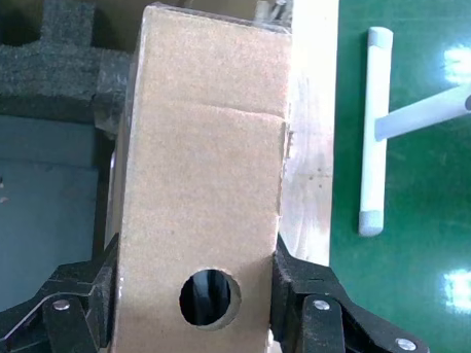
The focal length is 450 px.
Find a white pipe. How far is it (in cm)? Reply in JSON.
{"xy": [381, 36], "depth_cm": 119.7}
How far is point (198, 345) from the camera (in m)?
0.14
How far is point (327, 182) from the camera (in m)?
1.15
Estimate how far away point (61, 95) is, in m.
0.32
